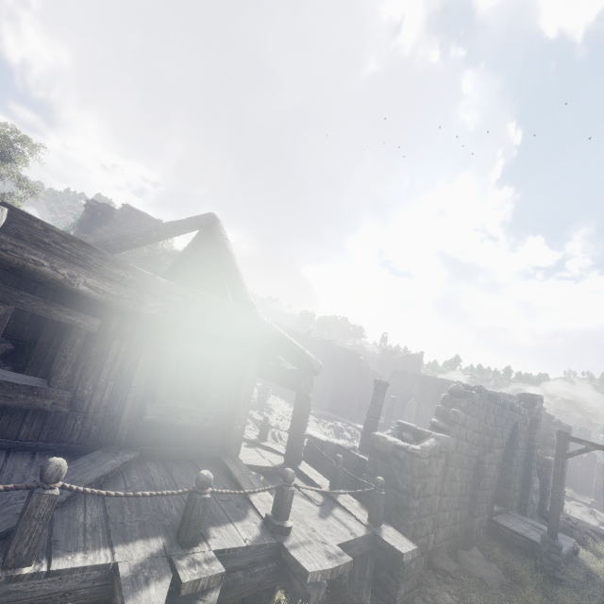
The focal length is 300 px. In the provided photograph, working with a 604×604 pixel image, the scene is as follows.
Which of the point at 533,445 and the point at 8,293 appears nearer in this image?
the point at 8,293

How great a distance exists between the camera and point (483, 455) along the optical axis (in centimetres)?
1095

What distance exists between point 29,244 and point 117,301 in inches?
52.5

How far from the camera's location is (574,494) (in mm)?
45781

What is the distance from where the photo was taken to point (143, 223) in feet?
85.5

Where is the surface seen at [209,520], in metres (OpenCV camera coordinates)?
(-1.23, 2.93, 4.05)

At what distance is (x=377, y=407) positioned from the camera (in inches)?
456

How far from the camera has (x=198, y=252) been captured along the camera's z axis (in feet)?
34.9

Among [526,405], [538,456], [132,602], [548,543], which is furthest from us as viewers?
[538,456]

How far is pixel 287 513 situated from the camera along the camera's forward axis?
14.6 feet

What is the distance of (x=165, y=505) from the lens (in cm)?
403

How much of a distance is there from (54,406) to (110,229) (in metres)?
24.5

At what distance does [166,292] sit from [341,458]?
5.05 meters

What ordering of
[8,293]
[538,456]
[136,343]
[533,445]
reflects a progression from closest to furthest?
1. [8,293]
2. [136,343]
3. [533,445]
4. [538,456]

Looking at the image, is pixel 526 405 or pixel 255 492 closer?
pixel 255 492

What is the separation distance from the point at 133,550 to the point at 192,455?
8.55ft

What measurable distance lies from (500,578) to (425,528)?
4.30 meters

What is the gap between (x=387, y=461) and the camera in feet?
24.5

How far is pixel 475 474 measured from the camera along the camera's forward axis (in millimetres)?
10594

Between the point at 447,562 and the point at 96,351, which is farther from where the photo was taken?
the point at 447,562

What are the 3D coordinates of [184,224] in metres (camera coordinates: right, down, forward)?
(-3.52, -2.33, 9.05)

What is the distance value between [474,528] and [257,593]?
9433 millimetres

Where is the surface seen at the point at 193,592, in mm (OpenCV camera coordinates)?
(-1066, 2862, 2979)
